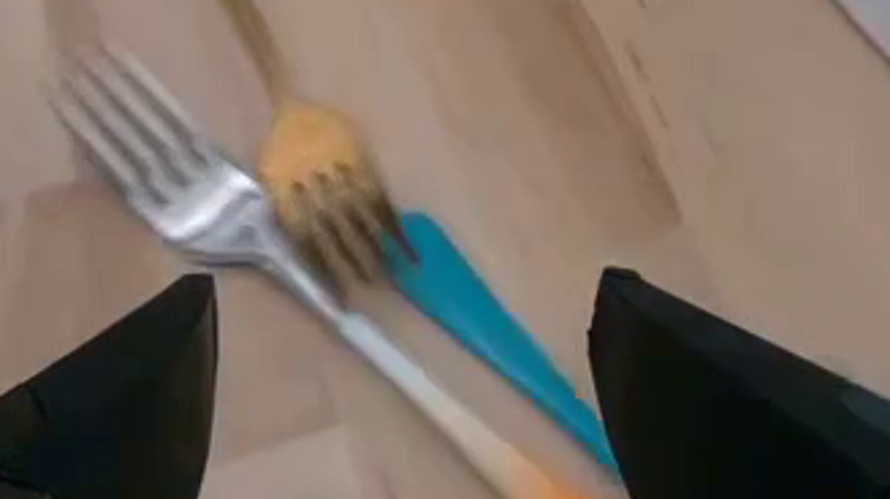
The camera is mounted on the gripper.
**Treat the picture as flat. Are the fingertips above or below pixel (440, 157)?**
The fingertips appear below pixel (440, 157) in the picture.

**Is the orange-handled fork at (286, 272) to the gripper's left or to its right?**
In the photo, the orange-handled fork at (286, 272) is found to the left of the gripper.

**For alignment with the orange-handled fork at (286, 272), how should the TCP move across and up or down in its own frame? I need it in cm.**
The sideways and vertical offset from the gripper's axis to the orange-handled fork at (286, 272) is 2.2 centimeters to the left and 4.3 centimeters down.

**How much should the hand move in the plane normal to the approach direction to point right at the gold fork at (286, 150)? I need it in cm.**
In gripper coordinates, pointing the fingers straight at the gold fork at (286, 150) calls for a shift of 2.2 centimeters to the left and 2.1 centimeters down.

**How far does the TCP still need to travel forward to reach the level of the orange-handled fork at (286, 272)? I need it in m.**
The approach depth from the fingertips to the orange-handled fork at (286, 272) is about 0.089 meters.

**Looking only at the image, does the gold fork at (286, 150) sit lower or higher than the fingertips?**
In the image, the gold fork at (286, 150) appears higher than the fingertips.

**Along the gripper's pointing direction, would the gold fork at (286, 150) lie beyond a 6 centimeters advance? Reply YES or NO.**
YES

